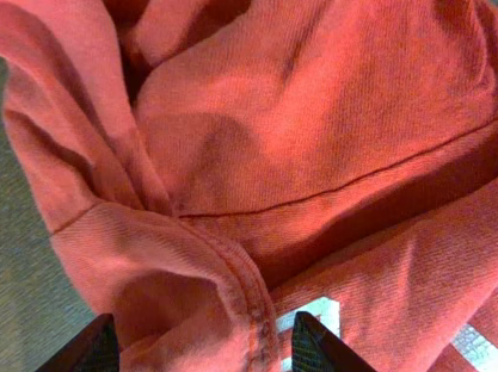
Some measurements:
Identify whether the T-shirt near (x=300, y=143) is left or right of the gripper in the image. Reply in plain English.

Right for the T-shirt.

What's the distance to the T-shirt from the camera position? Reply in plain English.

Around 10.9 cm.

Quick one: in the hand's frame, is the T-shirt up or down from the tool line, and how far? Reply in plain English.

Moving 3.7 cm up aligns it.

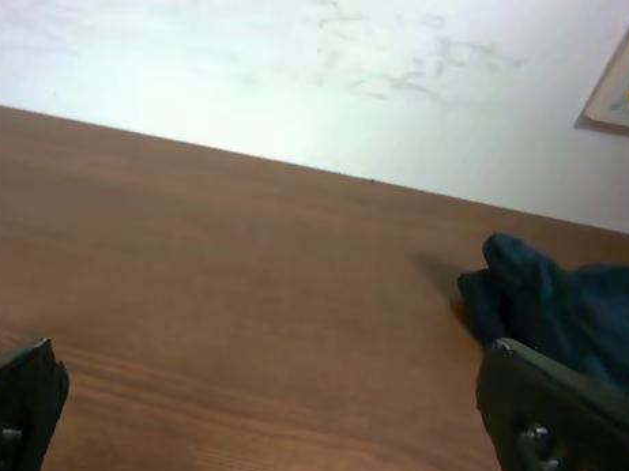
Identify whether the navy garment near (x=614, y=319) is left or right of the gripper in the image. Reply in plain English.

Right for the navy garment.

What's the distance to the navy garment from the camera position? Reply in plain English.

Around 29.4 cm.

